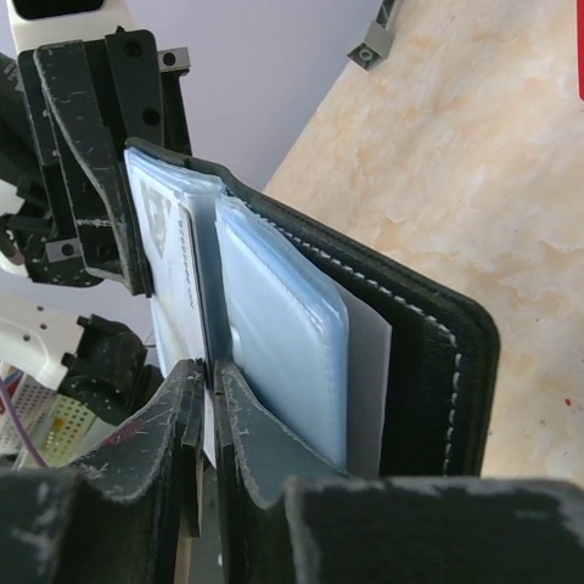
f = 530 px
The distance from the fingertips to the card holder at (444, 355) is 76 millimetres.
